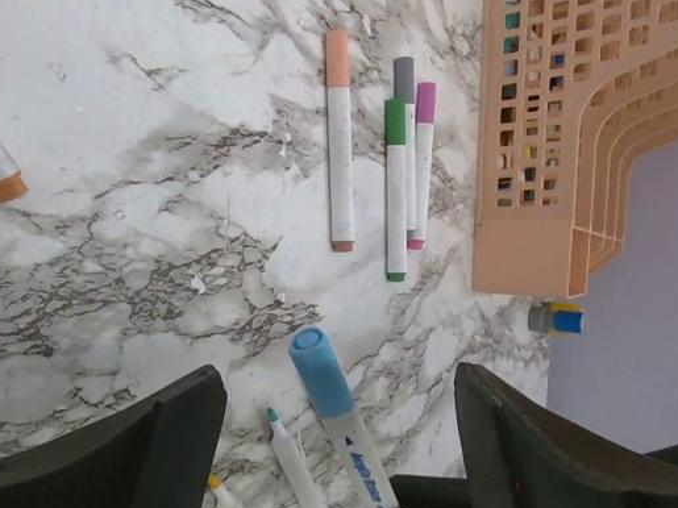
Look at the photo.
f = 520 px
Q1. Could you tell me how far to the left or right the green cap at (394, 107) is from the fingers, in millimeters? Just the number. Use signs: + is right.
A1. 30

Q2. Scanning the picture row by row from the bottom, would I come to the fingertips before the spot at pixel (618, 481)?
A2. no

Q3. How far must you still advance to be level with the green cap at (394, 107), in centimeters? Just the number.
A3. 24.2

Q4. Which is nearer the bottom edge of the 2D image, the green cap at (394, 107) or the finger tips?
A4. the finger tips

